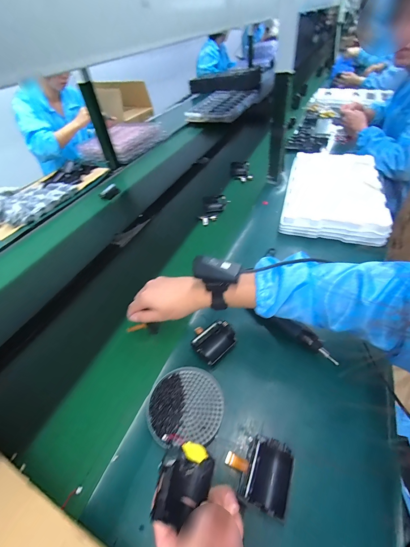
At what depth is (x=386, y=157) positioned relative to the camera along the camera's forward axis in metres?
0.85

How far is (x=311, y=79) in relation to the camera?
1.91 m

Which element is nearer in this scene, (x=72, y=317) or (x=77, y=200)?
(x=72, y=317)

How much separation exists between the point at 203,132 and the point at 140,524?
158.5 centimetres

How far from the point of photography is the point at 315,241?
2.143 feet

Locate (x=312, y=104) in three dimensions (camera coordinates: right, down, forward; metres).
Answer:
(0.605, -0.956, 1.407)

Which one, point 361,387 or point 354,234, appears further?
point 354,234

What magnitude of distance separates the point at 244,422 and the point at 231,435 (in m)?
0.03

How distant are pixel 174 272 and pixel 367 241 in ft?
1.77

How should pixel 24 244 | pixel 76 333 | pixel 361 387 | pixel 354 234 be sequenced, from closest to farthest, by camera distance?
pixel 361 387, pixel 354 234, pixel 76 333, pixel 24 244

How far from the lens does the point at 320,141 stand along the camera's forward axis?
1.05 m

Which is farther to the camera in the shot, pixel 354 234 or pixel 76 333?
pixel 76 333

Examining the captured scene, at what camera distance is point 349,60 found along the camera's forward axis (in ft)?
6.64

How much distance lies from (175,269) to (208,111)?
1097mm

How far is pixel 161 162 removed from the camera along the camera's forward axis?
4.604 ft

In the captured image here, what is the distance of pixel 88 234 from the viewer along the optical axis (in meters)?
1.18

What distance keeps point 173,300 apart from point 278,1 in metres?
0.76

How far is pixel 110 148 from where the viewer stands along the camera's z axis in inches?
41.04

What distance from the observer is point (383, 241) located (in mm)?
595

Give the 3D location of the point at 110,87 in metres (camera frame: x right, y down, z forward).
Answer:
(-0.533, -1.055, 1.411)

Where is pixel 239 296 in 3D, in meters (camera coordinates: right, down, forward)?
(0.054, 0.035, 0.386)

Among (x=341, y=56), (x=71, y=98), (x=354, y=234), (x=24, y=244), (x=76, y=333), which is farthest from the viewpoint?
(x=341, y=56)

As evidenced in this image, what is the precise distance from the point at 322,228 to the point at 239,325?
0.34 metres
